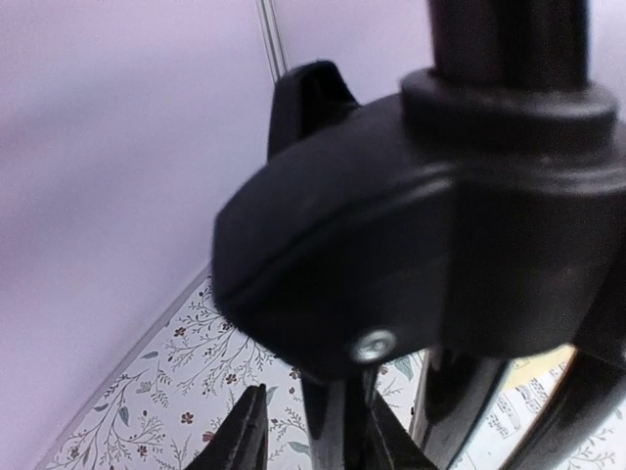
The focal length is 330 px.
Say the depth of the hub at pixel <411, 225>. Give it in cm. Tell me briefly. Seen from the camera, the hub at pixel <411, 225> lies at a depth of 3.2 centimeters.
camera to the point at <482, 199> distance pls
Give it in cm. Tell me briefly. From the lens, the point at <482, 199> is about 3.1 centimeters away.
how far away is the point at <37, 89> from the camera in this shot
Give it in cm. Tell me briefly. The camera sees the point at <37, 89> at a depth of 28.6 centimeters.
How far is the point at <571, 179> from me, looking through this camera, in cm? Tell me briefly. The point at <571, 179> sits 2.7 centimeters from the camera.
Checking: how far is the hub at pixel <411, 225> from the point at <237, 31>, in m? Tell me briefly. The hub at pixel <411, 225> and the point at <237, 31> are 0.703 meters apart.
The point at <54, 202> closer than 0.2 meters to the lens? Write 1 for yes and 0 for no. 0
